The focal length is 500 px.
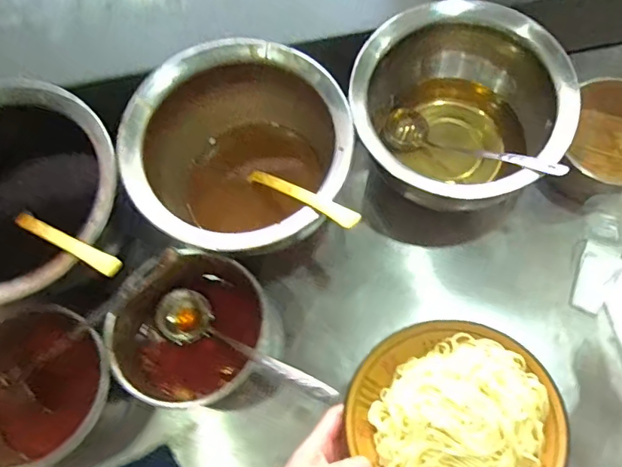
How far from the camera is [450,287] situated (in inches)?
26.11

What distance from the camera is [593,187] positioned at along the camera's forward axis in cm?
62.8

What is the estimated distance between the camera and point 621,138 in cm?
63.5

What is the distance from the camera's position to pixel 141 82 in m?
0.61

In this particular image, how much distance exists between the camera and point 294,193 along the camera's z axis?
1.849 ft

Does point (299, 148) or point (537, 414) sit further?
point (299, 148)

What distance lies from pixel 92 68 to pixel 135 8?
3.61 inches

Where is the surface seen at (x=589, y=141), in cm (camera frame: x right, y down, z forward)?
(38.9, -12.7, 67.1)

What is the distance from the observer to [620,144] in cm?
63.0

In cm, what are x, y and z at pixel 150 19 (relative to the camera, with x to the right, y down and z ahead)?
(-19.4, -26.3, 65.8)

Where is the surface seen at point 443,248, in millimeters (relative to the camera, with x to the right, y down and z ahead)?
(185, 21, 679)

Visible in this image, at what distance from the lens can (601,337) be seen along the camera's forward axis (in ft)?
1.92

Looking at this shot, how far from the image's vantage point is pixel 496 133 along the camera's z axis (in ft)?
2.19

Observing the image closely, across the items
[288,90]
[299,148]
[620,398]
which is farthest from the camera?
[299,148]

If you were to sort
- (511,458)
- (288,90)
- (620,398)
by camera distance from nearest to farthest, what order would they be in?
(511,458), (620,398), (288,90)

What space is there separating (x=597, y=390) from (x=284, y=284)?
40.5 cm

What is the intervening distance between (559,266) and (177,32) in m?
0.57

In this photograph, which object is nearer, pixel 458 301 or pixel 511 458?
pixel 511 458

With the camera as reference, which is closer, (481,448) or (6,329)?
(481,448)

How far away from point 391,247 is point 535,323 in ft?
0.69

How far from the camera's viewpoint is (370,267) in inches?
26.51

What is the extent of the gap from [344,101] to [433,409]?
1.161ft

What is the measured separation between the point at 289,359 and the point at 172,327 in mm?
147
